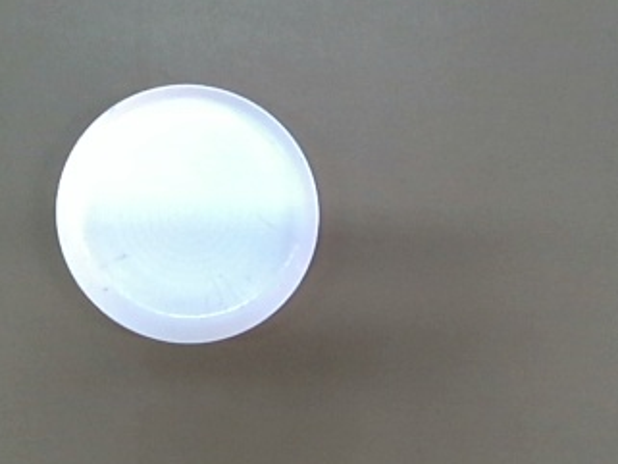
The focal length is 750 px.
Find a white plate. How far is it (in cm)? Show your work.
Pixel: (187, 193)
Opposite edges: (56, 213), (318, 213)
Apparent size = 318 − 56 = 262 px
Actual size ≈ 18.4 cm
Distance from the camera = focal length × actual size ÷ apparent size = 750 × 18.4 ÷ 262 = 52.7 cm
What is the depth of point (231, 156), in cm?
52.5
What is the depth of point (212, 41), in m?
0.520
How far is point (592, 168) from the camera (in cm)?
53.8
